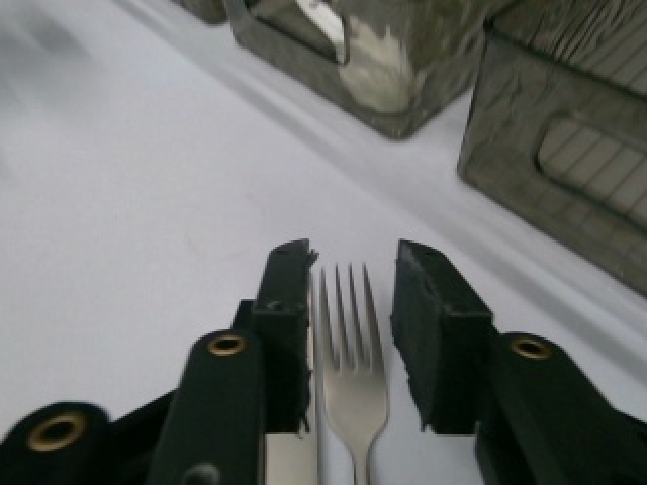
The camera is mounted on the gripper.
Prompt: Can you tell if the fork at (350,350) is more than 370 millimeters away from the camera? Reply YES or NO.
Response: NO

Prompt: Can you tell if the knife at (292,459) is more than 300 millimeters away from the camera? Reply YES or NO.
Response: NO

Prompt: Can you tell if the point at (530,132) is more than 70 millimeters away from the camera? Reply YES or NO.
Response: YES

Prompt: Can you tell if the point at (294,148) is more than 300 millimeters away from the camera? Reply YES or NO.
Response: NO

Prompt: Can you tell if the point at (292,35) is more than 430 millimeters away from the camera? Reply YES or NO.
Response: NO

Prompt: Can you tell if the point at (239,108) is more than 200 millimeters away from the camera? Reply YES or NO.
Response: YES

